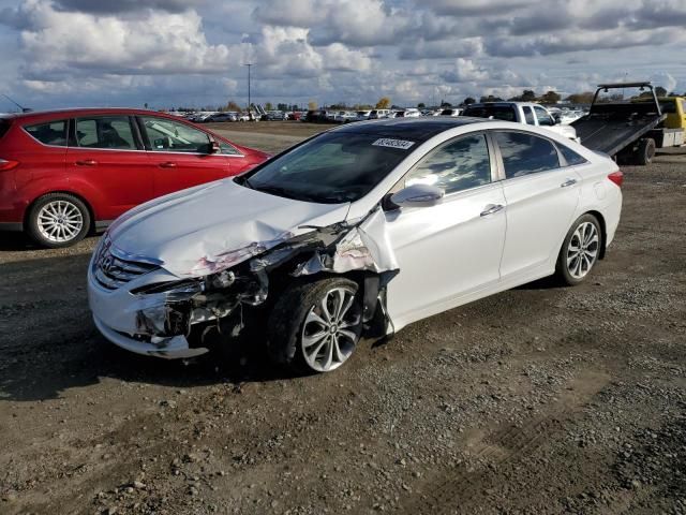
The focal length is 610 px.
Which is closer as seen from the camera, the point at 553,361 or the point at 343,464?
the point at 343,464

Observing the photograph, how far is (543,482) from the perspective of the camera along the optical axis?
9.57 feet

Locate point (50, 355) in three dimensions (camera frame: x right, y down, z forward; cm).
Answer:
(-202, 68, 420)

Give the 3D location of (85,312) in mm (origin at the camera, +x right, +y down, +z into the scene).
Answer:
(-2140, 458, 5035)

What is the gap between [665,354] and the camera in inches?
170

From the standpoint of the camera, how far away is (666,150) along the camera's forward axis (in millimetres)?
21016

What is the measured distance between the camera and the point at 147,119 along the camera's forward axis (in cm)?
789

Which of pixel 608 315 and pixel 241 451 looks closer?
pixel 241 451

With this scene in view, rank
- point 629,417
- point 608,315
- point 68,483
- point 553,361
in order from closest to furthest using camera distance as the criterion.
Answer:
1. point 68,483
2. point 629,417
3. point 553,361
4. point 608,315

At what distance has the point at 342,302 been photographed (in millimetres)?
3898

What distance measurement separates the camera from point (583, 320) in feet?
16.3

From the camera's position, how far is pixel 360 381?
12.8 feet

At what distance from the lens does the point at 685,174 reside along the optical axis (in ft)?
46.6

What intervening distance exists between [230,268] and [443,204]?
1629 millimetres

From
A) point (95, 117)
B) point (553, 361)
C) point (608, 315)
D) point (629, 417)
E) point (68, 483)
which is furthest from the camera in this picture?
point (95, 117)

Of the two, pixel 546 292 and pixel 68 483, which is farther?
pixel 546 292

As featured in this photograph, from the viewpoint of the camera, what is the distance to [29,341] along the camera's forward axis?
175 inches

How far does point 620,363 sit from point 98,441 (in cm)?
337

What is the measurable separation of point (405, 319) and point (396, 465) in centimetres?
136

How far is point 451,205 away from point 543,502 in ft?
7.29

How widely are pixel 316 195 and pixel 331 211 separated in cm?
36

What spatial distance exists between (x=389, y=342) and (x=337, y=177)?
1.28 metres

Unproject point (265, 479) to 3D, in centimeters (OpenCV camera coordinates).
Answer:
(-38, 107, 294)
